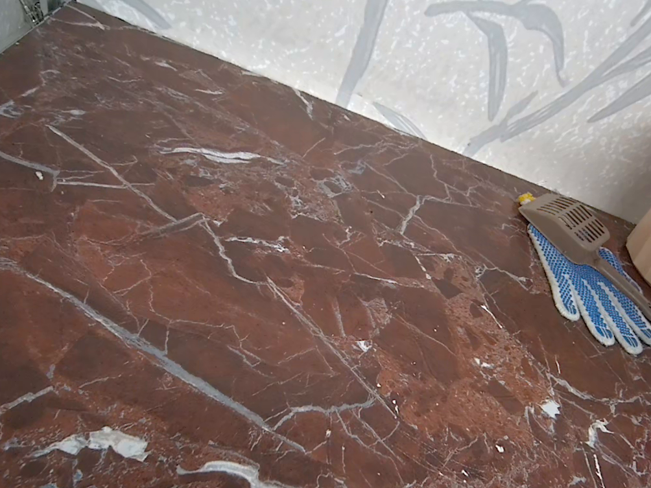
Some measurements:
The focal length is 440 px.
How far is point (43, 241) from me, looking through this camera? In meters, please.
0.299 m
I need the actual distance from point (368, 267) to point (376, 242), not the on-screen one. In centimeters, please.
3.8 cm
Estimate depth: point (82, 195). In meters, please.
0.341 m
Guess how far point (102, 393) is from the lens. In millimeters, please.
244 mm
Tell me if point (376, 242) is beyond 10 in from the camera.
yes
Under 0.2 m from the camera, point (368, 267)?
no
